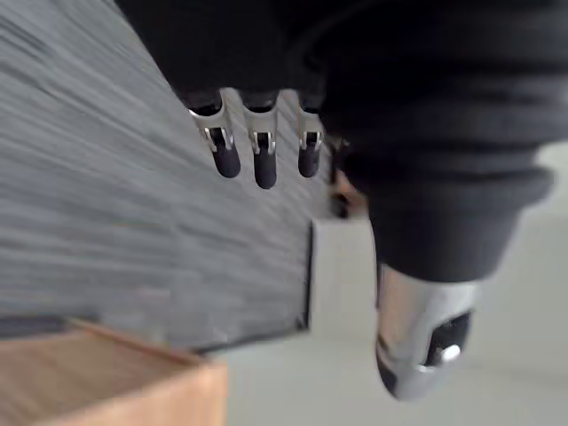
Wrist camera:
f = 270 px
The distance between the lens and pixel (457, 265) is 6.8cm.
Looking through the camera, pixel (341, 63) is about 5.8cm away.
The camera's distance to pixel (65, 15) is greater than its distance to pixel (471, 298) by 55.4cm.
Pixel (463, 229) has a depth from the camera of 6.3cm.
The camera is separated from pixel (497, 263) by 7.1cm.
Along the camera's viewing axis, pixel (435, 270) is 7.1cm out.
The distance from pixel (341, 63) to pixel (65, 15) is 93.8cm.
